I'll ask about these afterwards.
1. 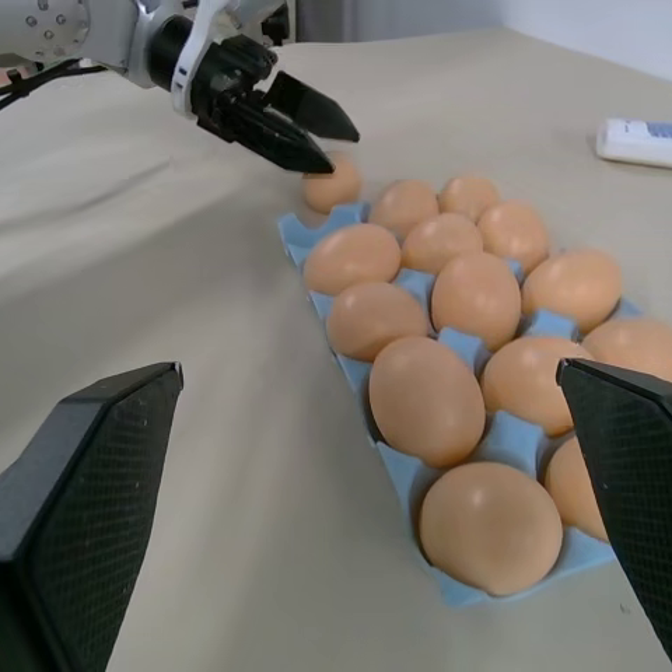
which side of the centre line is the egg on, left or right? Right
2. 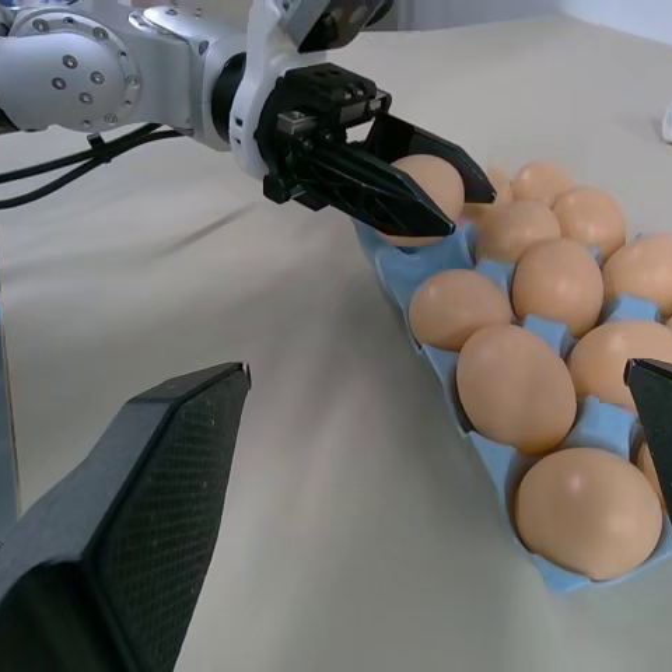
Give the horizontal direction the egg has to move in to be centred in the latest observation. Left
